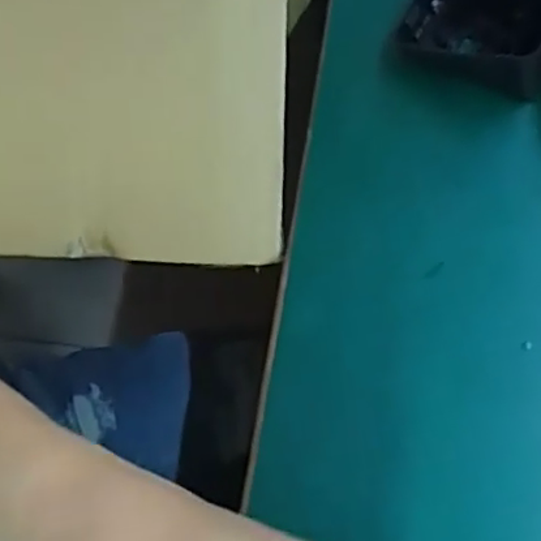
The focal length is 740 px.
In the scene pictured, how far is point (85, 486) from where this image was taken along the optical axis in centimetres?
20.4

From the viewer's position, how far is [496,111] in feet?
1.024

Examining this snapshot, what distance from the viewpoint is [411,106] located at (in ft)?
1.052

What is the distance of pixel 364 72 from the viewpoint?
0.327 m

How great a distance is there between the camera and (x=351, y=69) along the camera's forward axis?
1.074ft
